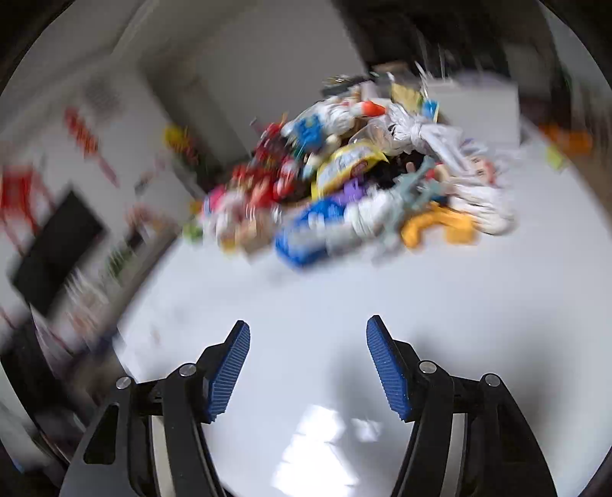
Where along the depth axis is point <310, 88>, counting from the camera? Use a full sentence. Seen from the camera, point <310, 88> lies at a depth of 2545 mm.
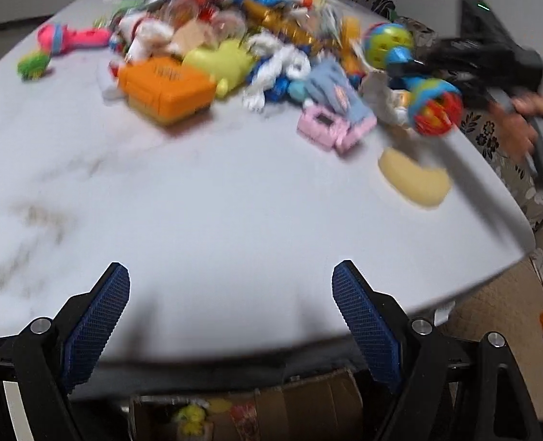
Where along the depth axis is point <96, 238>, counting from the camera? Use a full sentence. Seen from the camera, point <96, 238> lies at a depth of 156 mm.
